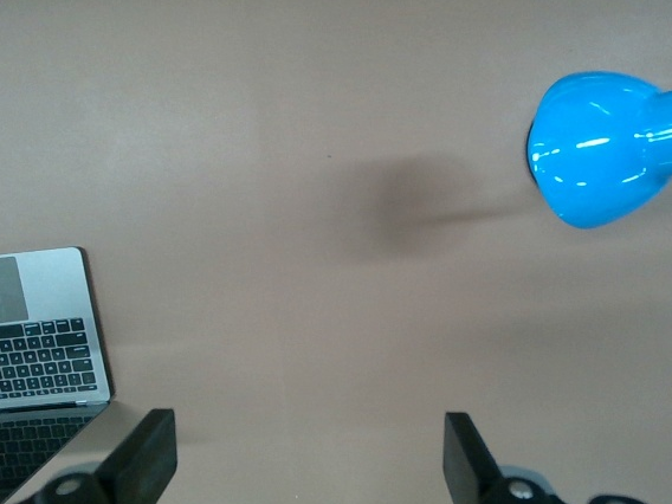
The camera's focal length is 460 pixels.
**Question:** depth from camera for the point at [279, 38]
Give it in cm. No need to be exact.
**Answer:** Depth: 54 cm.

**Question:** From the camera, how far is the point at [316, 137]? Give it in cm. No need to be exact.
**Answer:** Estimated at 56 cm.

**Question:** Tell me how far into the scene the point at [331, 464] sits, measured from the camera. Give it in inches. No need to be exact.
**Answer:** I'd estimate 25 in.

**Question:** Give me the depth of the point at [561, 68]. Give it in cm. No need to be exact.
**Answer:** 54 cm.

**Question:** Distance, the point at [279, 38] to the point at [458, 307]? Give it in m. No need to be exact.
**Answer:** Approximately 0.40 m.

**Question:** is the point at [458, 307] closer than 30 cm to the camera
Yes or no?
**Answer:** no

